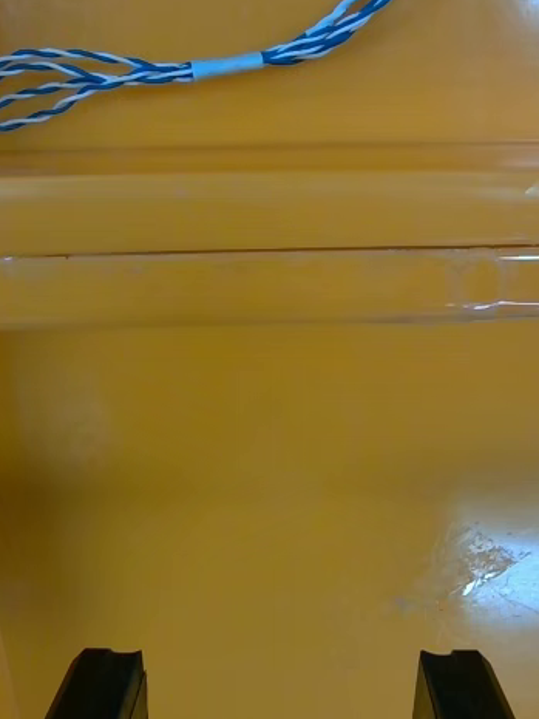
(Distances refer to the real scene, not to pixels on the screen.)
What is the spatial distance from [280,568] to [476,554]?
0.07m

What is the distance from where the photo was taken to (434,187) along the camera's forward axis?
11.7 cm

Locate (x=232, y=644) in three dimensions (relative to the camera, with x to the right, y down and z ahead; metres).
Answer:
(-0.015, 0.112, 0.238)

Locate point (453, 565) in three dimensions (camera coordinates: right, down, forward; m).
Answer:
(0.070, 0.078, 0.229)

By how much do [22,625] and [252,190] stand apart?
199 millimetres

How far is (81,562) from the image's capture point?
22.4 centimetres

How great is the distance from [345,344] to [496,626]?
0.14m

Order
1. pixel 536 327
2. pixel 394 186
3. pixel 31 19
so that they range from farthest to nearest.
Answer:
pixel 536 327 → pixel 31 19 → pixel 394 186

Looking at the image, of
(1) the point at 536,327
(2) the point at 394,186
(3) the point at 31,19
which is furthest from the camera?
(1) the point at 536,327

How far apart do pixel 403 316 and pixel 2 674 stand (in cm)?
21.4

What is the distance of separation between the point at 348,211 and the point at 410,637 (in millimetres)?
190

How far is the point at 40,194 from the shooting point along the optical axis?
11.9 cm

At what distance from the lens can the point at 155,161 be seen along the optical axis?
0.575ft

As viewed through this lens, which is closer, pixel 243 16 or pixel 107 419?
pixel 243 16

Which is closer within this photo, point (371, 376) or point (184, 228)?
point (184, 228)

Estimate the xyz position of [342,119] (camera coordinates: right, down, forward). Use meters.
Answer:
(0.021, -0.069, 0.177)

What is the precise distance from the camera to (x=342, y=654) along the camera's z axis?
0.24 metres

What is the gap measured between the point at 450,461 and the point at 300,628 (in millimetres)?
90

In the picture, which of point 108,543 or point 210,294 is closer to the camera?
point 210,294

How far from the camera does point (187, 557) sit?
0.23 meters

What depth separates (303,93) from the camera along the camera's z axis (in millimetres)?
174

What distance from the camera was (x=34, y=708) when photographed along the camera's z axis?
24.7 cm

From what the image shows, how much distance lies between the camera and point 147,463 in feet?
0.69
